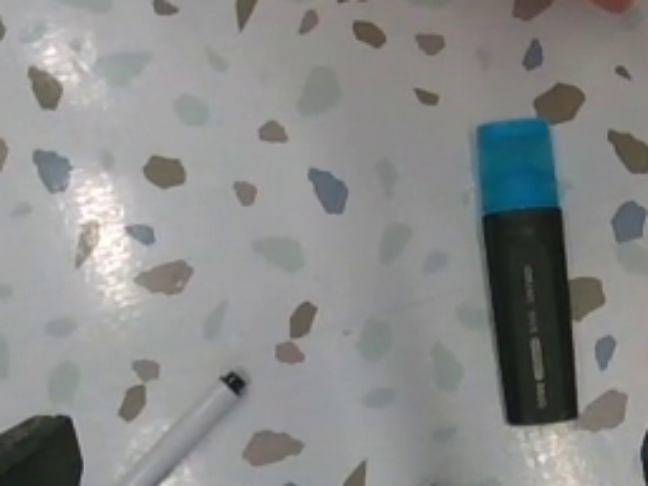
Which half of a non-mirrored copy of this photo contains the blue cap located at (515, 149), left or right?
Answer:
right
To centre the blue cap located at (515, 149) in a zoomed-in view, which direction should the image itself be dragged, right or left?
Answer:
left
